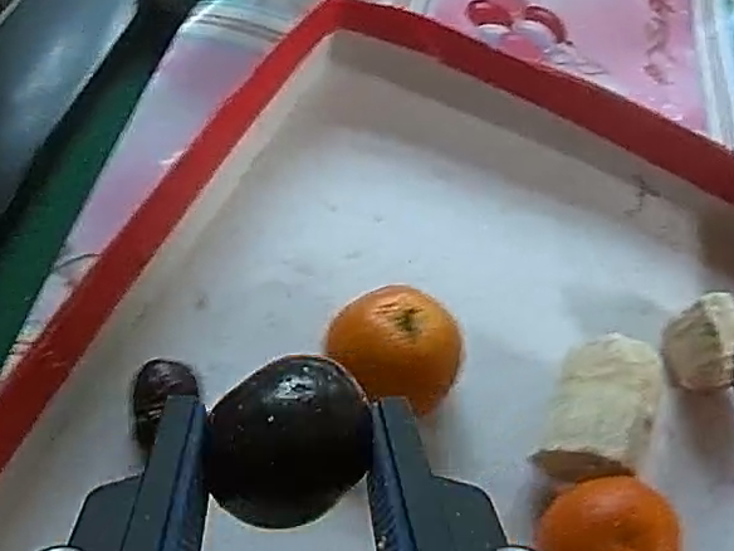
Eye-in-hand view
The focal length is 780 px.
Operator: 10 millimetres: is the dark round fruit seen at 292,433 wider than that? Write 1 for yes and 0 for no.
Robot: 1
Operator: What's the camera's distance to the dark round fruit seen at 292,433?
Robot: Approximately 10.9 centimetres.
